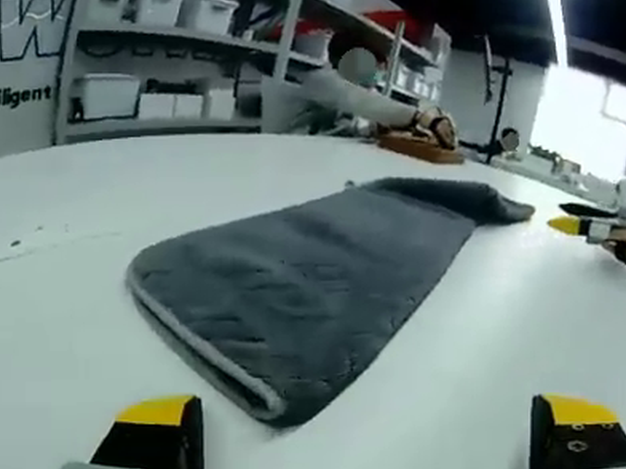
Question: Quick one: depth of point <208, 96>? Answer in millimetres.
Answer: About 2249mm

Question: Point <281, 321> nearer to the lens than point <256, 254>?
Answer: Yes

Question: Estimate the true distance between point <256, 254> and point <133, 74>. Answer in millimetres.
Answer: About 2526mm

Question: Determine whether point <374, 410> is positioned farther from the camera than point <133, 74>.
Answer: No

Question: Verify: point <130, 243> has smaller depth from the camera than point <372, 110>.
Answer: Yes

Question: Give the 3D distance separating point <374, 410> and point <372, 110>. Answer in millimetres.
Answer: About 1332mm

